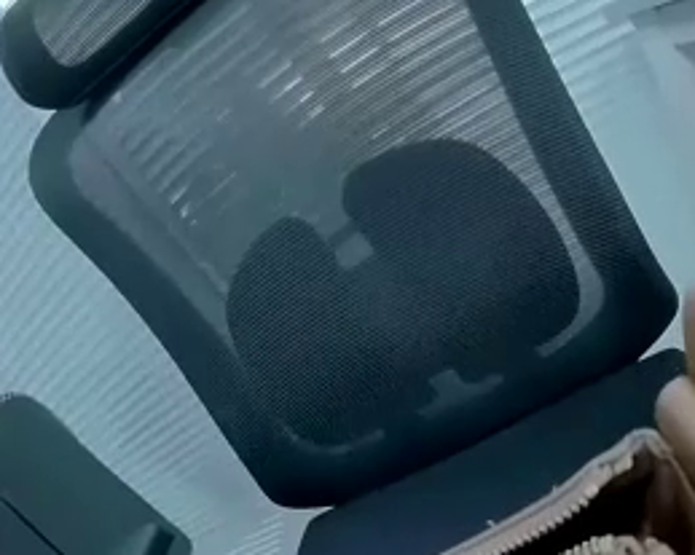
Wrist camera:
The z-distance from the camera to the spot at pixel (x=355, y=250) is 35.7 cm.
The z-distance from the camera to the spot at pixel (x=224, y=540) is 72.5 cm.
The z-distance from the camera to the spot at pixel (x=457, y=135) is 33.2 cm.
